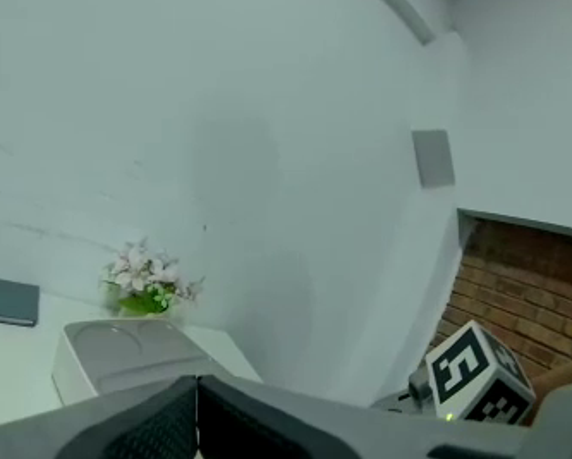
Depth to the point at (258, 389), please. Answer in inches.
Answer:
Approximately 3.6 inches.
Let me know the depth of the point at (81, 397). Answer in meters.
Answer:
Approximately 0.179 meters.
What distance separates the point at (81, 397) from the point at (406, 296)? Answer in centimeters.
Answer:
Approximately 110.4 centimeters.
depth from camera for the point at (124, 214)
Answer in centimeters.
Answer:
Approximately 48.8 centimeters.
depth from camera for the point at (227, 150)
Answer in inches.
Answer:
Approximately 24.3 inches.
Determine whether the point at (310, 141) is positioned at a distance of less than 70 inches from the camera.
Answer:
Yes.
